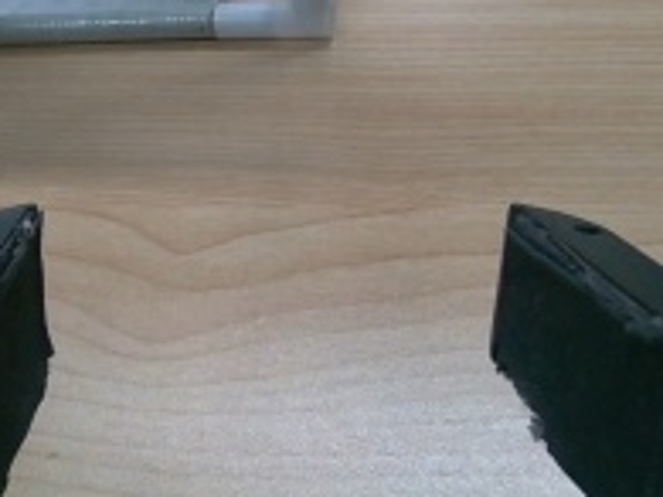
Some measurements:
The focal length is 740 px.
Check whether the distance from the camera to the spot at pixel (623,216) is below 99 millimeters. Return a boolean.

False

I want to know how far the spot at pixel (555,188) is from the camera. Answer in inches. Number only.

7.6

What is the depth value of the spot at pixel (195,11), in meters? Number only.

0.224

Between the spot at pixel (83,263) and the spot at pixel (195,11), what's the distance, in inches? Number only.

3.5

